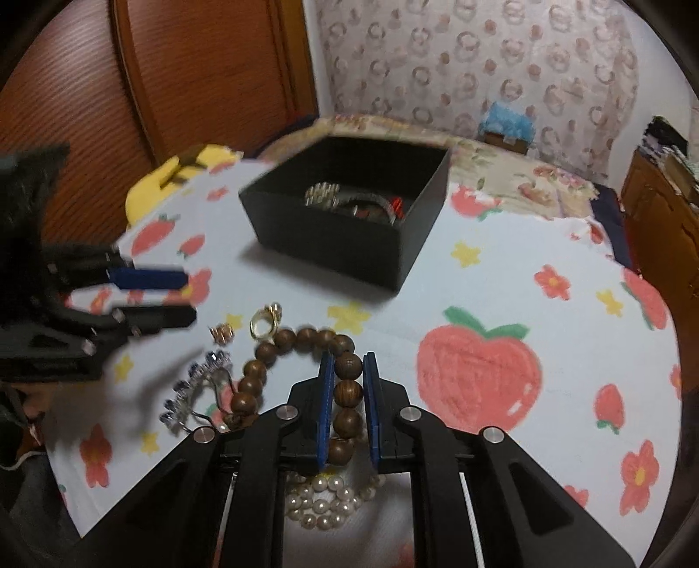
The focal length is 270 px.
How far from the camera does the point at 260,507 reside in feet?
0.139

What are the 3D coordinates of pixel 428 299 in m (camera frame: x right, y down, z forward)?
(0.052, 0.003, 0.171)

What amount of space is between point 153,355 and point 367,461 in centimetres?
17.2

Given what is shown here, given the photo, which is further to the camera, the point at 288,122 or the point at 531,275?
the point at 288,122

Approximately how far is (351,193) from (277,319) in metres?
0.156

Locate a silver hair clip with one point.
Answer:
[197,384]

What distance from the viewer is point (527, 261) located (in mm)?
181

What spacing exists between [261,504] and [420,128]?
4.699 feet

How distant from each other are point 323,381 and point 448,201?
0.709ft

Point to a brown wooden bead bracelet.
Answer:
[302, 362]

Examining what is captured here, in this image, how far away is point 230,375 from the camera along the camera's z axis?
15.0cm

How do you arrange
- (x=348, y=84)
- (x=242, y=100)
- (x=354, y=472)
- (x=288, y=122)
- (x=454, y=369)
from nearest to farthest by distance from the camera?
(x=354, y=472) < (x=454, y=369) < (x=242, y=100) < (x=288, y=122) < (x=348, y=84)

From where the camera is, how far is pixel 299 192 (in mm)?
239

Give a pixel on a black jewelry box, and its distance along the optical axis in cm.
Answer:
(350, 227), 15.1 cm

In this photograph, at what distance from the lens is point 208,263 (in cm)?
22.2

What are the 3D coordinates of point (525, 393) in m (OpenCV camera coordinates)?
(0.101, 0.057, 0.122)

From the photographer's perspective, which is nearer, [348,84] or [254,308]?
[254,308]

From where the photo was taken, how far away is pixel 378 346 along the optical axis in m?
0.155

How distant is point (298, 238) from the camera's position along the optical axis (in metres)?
0.185

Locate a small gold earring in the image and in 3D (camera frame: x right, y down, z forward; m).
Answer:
(222, 333), at (-0.086, 0.027, 0.169)

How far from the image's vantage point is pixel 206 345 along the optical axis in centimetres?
16.7

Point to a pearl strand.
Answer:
(332,498)

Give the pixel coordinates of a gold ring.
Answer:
(264, 325)
